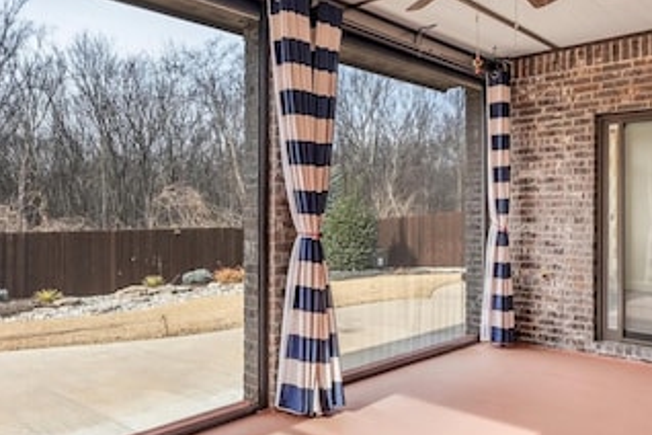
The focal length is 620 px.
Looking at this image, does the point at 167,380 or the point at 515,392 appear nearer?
the point at 167,380

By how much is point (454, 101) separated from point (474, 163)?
0.60 meters

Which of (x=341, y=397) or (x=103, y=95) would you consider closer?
(x=103, y=95)

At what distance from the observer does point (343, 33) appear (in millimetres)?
4263

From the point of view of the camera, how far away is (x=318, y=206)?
3.69 meters

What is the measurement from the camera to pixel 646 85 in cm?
512

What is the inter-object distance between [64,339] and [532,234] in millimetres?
4154

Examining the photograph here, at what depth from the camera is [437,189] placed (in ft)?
18.0

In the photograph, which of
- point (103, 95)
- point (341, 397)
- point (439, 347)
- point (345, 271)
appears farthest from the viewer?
point (439, 347)

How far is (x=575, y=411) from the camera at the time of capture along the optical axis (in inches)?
149

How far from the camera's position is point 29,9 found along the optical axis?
2.80 meters

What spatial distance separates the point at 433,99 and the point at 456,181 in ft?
2.61

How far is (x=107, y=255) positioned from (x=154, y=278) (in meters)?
0.35

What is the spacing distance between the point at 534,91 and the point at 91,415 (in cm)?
456

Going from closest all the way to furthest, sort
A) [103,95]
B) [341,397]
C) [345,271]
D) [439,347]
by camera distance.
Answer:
1. [103,95]
2. [341,397]
3. [345,271]
4. [439,347]

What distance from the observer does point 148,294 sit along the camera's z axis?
3359 millimetres

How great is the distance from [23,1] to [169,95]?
886 millimetres

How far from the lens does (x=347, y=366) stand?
4.42 m

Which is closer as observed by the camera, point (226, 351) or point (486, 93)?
point (226, 351)

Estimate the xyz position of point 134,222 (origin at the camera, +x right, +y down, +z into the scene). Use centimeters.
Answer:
(-103, 3, 321)

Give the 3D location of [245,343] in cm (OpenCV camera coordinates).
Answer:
(-51, 78, 373)

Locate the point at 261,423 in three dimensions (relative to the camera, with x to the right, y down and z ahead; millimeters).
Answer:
(-376, 1182, 3438)

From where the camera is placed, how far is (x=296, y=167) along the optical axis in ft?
11.8
